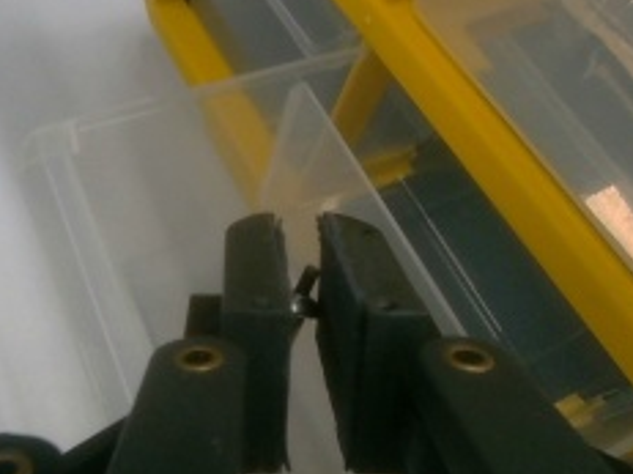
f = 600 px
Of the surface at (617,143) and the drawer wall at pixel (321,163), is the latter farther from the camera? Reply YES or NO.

YES.

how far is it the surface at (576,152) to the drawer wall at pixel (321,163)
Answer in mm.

65 millimeters.

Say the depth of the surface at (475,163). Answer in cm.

15.2 centimeters.

